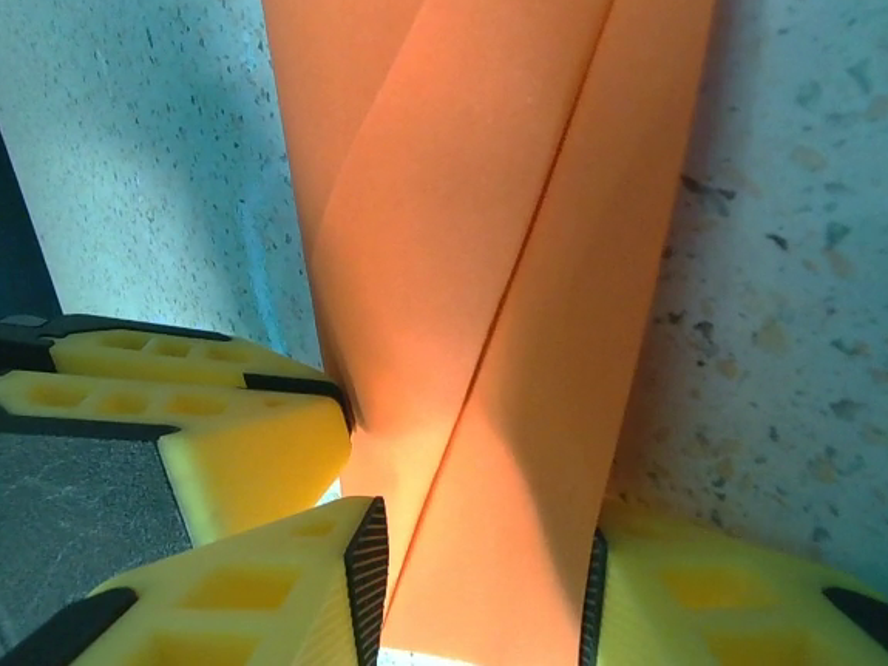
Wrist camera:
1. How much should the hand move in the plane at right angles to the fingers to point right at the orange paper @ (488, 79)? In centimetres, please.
right by 0.2 and up by 6.3
